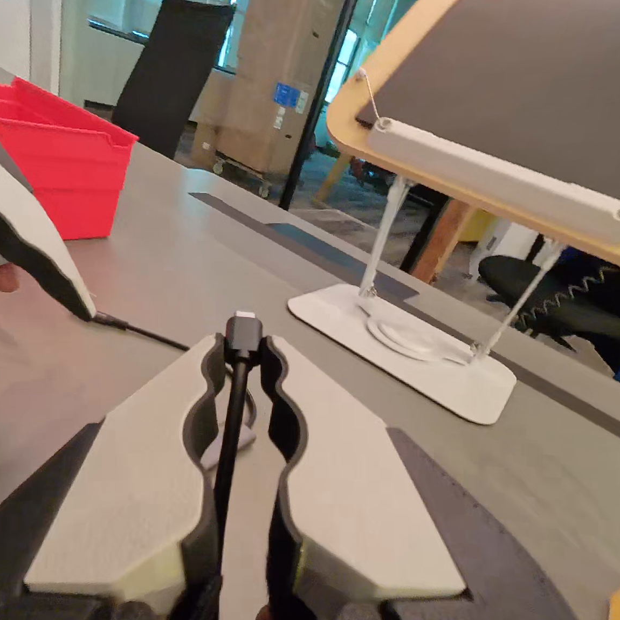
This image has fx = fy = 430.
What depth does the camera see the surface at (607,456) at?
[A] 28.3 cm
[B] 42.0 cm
[B]
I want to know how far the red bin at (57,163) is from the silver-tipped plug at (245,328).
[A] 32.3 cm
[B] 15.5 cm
[A]
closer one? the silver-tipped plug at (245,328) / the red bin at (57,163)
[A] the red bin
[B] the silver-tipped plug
[B]
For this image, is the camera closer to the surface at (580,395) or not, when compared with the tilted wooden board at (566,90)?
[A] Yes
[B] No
[B]
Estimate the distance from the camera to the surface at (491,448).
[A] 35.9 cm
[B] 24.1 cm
[A]
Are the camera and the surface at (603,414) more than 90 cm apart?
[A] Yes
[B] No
[B]
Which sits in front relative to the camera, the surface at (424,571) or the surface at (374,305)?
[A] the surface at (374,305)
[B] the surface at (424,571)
[B]
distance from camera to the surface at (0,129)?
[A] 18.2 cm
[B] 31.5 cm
[B]
